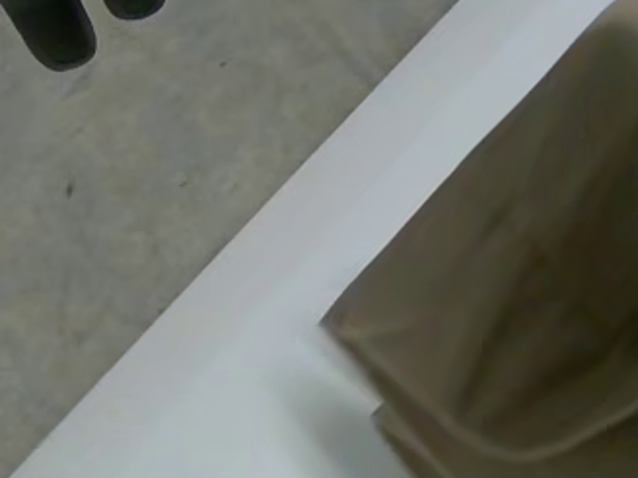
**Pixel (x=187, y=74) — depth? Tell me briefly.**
Roughly 51.5 cm from the viewpoint.

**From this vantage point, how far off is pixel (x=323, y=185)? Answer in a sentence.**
I'd estimate 46.0 cm.

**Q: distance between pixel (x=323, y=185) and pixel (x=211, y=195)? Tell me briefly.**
Somewhere around 10.2 cm.

